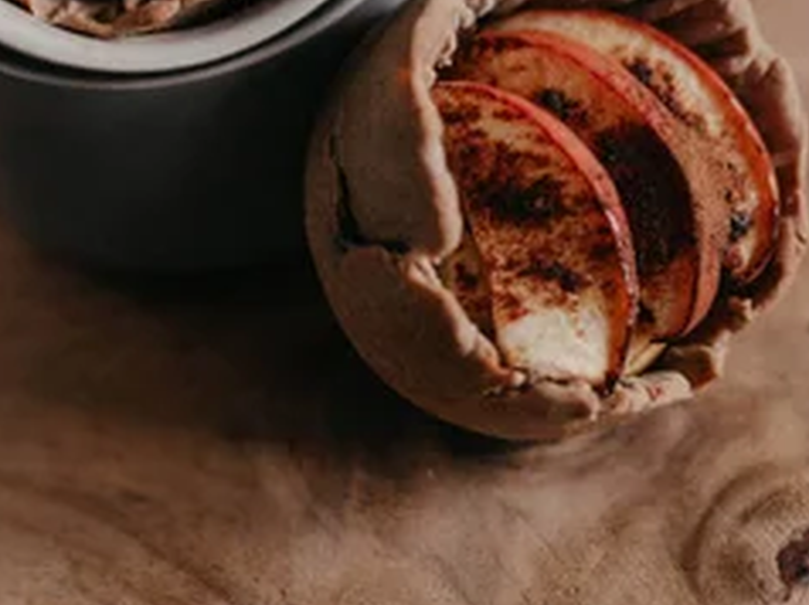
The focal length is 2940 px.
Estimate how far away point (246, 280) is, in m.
0.514
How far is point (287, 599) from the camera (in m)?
0.465
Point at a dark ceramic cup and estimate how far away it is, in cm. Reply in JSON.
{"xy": [168, 130], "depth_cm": 47.3}
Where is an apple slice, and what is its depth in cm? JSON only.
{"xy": [627, 158], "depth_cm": 45.5}
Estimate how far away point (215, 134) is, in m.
0.475
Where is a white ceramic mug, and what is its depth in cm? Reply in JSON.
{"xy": [1, 11], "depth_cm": 45.3}
